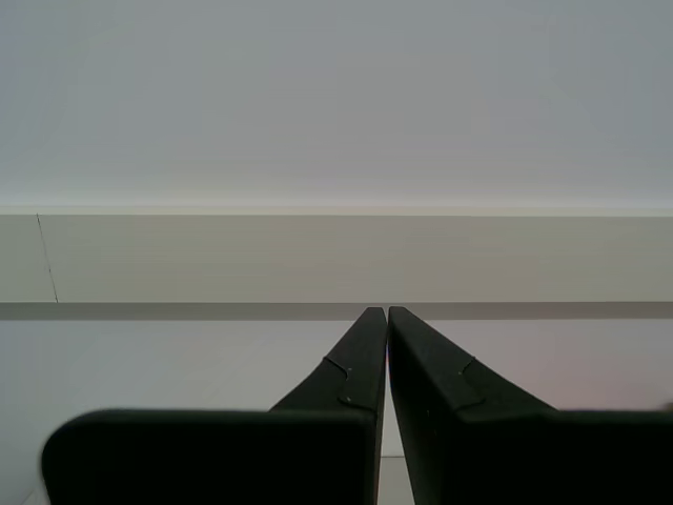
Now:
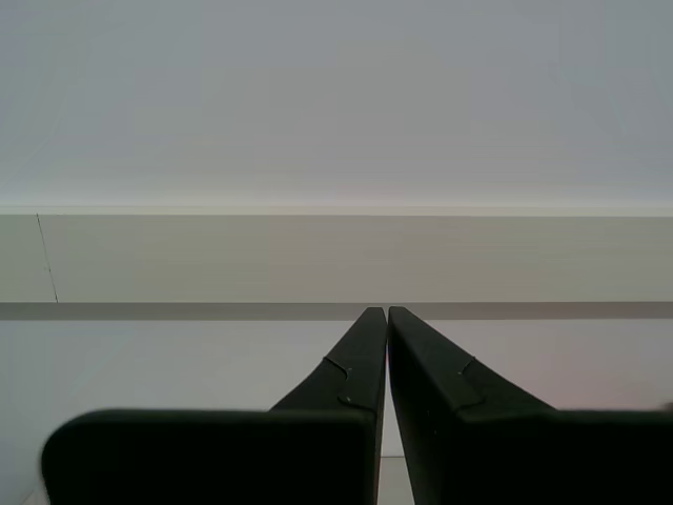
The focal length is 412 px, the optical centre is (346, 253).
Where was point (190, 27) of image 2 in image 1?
[190, 25]
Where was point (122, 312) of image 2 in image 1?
[122, 312]
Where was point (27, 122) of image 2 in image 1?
[26, 121]
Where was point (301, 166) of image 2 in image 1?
[302, 165]
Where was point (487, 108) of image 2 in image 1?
[489, 107]
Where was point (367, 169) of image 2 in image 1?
[368, 168]
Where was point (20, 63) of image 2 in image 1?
[18, 62]
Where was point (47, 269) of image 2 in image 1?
[47, 269]
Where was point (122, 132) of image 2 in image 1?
[122, 131]
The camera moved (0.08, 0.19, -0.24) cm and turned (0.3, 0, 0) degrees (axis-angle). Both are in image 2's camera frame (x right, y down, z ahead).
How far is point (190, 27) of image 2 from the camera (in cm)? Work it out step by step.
In image 1: (190, 25)
Lens distortion: small
With the camera's turn undone = (190, 25) rotated by (-0.3, 0, 0) degrees = (190, 28)
Parallax in y = 28 − 27 = 1 px, too small to triangulate
Depth by eye ≈ 36.7 cm
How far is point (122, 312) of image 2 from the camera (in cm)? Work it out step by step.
In image 1: (122, 312)
Lens distortion: small
With the camera's turn undone = (122, 312) rotated by (-0.3, 0, 0) degrees = (122, 314)
Parallax in y = 314 − 312 = 2 px, too small to triangulate
Depth by eye ≈ 47.0 cm
